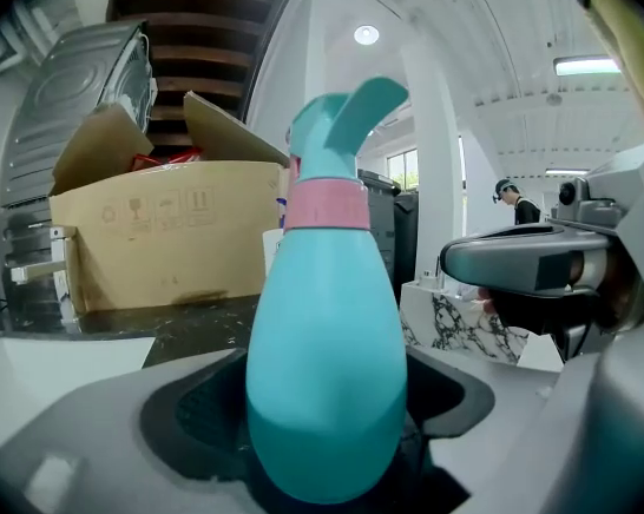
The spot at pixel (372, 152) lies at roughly 626.4 cm from the camera.
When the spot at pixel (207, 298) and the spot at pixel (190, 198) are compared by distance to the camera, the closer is the spot at pixel (190, 198).
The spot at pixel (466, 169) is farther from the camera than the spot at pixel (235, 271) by 416.6 cm.
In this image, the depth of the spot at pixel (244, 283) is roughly 35.9 cm.
